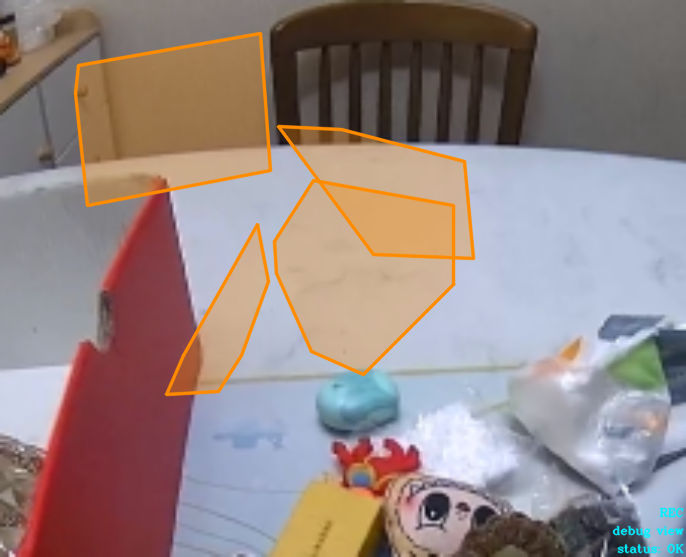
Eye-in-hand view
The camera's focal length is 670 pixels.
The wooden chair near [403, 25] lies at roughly 43.3 inches from the camera.
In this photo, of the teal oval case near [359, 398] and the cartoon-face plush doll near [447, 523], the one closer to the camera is the cartoon-face plush doll.
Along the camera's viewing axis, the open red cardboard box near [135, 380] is 9.8 inches out.
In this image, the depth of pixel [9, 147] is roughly 31.5 inches.
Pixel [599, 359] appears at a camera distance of 10.6 inches.
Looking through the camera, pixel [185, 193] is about 21.3 inches away.
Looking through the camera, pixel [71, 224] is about 12.8 inches away.
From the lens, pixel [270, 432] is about 12.5 inches away.
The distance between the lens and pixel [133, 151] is 50.6 inches.
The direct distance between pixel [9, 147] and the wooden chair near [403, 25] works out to 26.1 inches.
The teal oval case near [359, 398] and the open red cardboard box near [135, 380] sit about 4.3 inches from each other.
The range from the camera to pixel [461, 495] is 9.2 inches.
